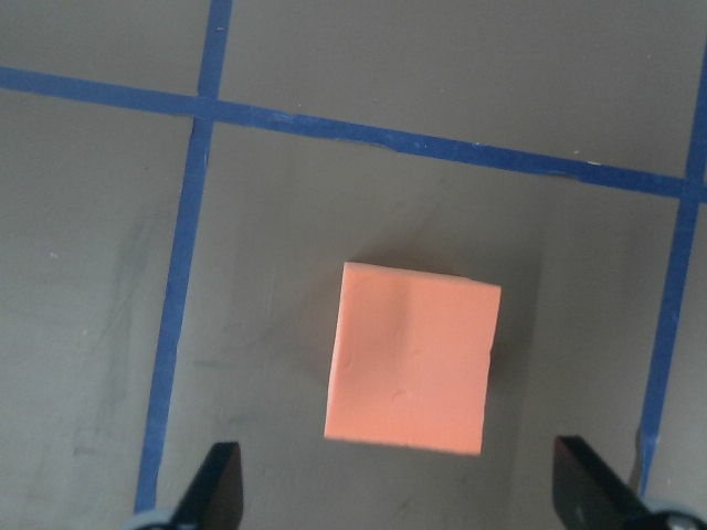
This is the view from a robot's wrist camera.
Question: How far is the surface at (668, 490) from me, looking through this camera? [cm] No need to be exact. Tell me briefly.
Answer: The depth of the surface at (668, 490) is 25 cm.

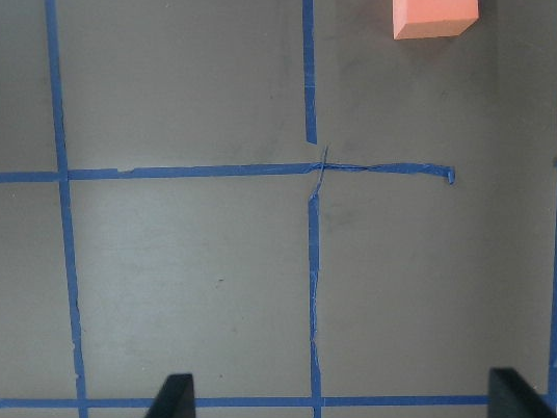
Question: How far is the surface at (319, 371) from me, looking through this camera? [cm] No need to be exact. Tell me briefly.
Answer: The depth of the surface at (319, 371) is 49 cm.

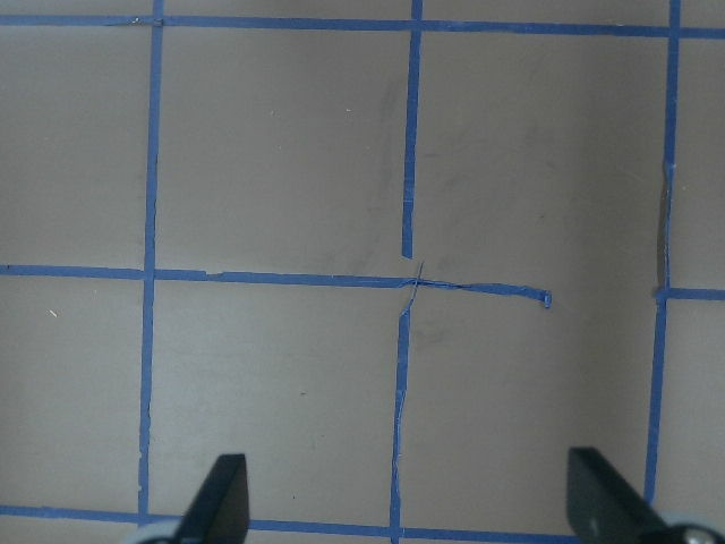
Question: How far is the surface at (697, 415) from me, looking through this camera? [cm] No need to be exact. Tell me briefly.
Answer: The depth of the surface at (697, 415) is 49 cm.

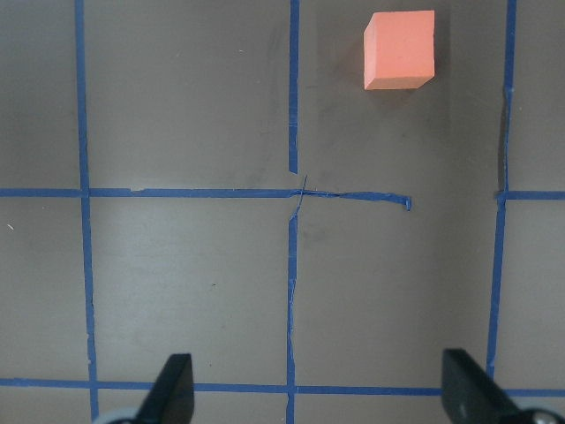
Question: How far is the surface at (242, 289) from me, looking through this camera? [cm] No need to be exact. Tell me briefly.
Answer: The depth of the surface at (242, 289) is 49 cm.

